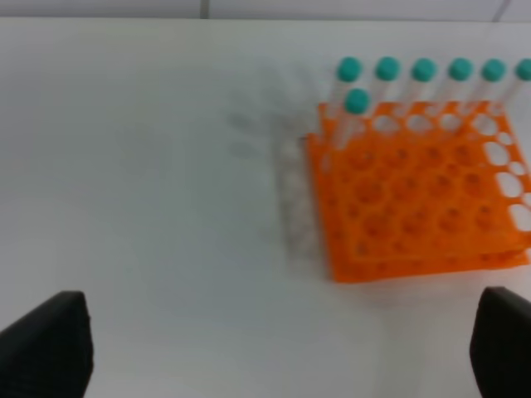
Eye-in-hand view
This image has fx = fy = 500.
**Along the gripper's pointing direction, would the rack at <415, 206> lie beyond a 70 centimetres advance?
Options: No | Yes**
No

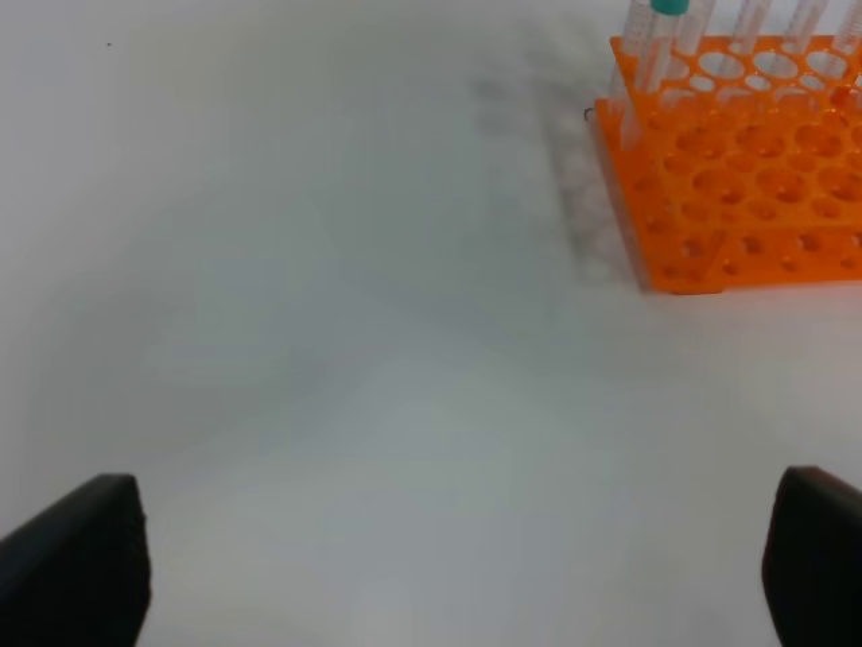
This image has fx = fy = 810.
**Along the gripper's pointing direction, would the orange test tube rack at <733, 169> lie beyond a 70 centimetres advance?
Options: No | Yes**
No

